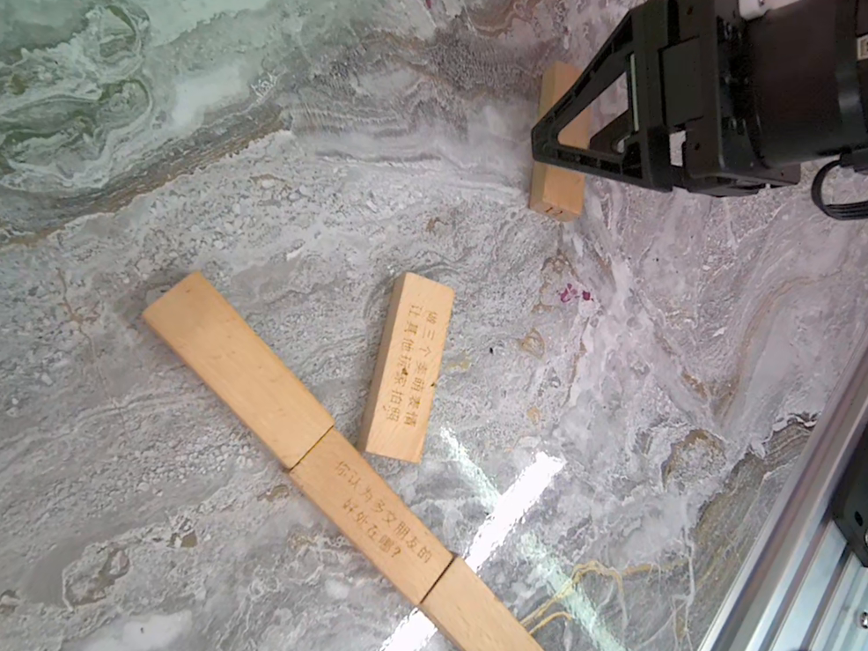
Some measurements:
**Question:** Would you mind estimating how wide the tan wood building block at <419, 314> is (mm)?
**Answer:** 27 mm

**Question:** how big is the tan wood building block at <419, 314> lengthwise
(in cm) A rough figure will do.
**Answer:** 7 cm

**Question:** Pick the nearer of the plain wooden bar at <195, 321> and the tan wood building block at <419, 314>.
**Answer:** the plain wooden bar

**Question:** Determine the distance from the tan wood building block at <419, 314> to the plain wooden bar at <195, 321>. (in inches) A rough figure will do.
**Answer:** 3 in

